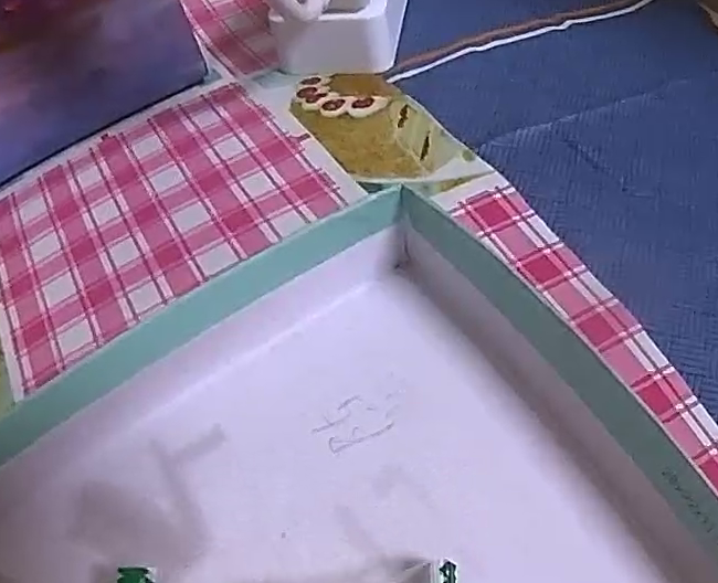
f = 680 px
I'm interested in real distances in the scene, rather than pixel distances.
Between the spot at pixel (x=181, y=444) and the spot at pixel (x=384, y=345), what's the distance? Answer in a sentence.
Measured in 3D, the distance from the spot at pixel (x=181, y=444) to the spot at pixel (x=384, y=345) is 2.4 inches.

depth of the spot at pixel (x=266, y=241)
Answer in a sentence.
The spot at pixel (x=266, y=241) lies at roughly 8.7 inches from the camera.

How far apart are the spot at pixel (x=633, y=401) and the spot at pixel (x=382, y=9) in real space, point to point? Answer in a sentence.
The spot at pixel (x=382, y=9) lies at a distance from the spot at pixel (x=633, y=401) of about 7.5 inches.

